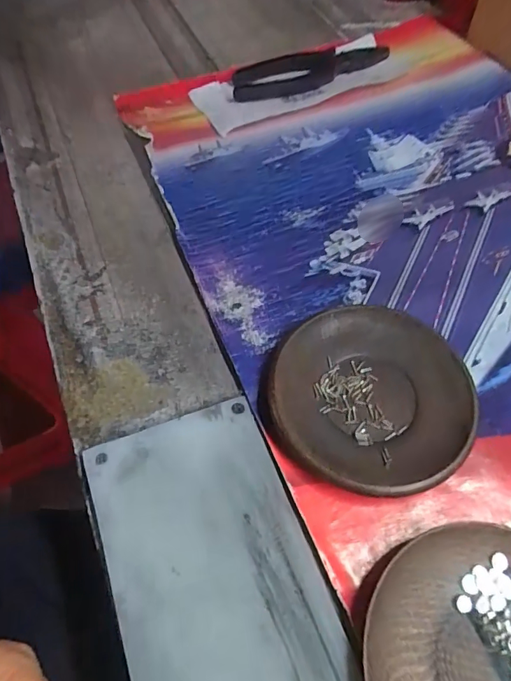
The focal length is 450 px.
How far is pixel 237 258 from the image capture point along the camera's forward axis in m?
0.326

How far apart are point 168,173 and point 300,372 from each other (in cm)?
21.4

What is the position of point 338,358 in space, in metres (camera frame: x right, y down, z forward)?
(0.050, 0.011, 0.275)

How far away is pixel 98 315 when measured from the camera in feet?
0.996

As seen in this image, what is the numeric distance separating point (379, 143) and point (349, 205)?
0.276 ft

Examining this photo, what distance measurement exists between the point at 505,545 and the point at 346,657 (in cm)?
9.1

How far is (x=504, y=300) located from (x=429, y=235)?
7.2 centimetres

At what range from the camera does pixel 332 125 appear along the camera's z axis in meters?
0.406

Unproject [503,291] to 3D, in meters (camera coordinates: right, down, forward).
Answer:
(0.169, -0.033, 0.308)

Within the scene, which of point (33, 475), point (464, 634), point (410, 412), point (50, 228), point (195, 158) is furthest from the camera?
point (33, 475)

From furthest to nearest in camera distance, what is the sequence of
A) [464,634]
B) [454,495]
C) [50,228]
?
[50,228], [454,495], [464,634]

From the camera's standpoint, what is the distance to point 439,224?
342 millimetres

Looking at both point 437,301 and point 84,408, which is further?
point 437,301

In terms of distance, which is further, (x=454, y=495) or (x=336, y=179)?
(x=336, y=179)

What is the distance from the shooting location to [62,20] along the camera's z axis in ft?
1.725

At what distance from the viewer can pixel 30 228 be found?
13.37 inches

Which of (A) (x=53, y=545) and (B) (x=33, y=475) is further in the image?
(B) (x=33, y=475)

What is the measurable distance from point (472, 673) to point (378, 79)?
1.517 feet

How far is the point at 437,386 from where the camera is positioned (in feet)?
0.861

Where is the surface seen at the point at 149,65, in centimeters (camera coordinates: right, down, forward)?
(-12.2, -31.6, 52.2)

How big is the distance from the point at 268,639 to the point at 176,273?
223mm

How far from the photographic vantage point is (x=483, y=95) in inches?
16.55

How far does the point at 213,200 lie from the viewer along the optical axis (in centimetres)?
35.6
